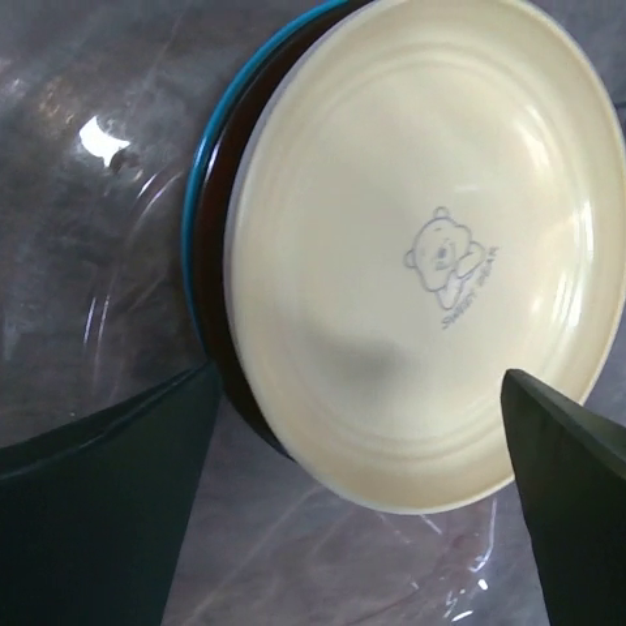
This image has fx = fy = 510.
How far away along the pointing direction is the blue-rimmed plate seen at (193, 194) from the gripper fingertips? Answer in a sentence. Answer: In the gripper's forward direction, the gap from the tips to the blue-rimmed plate seen at (193, 194) measures 5.7 centimetres.
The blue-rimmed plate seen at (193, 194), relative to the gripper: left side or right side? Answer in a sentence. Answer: To grasp the blue-rimmed plate seen at (193, 194), the jaws have to slide left.
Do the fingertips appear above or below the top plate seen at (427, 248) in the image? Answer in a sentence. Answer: In the image, the fingertips are below the top plate seen at (427, 248).
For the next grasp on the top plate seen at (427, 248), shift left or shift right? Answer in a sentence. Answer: In the photo, the top plate seen at (427, 248) is found to the right of the gripper.
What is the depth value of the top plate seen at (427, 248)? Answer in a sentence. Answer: The top plate seen at (427, 248) lies at roughly 21.1 centimetres from the camera.
